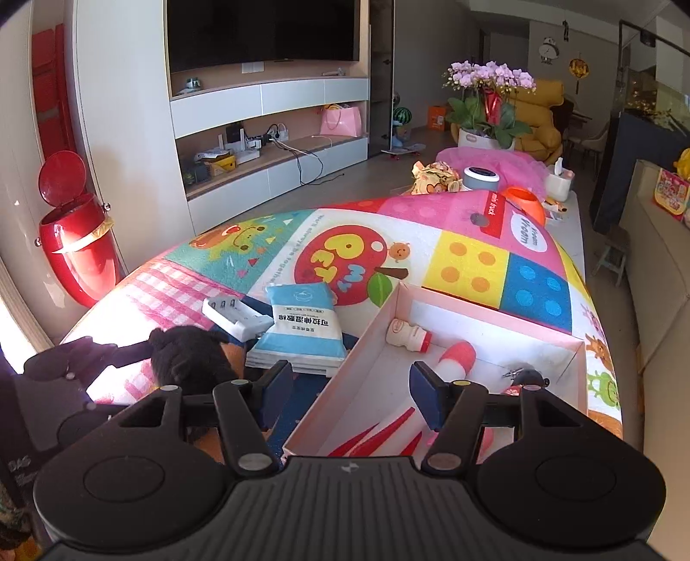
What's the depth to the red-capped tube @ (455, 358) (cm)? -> 28.1 cm
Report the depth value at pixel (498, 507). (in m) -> 0.040 m
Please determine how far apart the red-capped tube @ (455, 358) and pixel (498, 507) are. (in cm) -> 25.3 cm
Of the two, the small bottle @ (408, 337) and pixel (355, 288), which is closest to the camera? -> the small bottle @ (408, 337)
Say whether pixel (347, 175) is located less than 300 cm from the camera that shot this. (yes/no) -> yes
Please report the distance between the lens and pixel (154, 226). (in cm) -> 134.6 cm
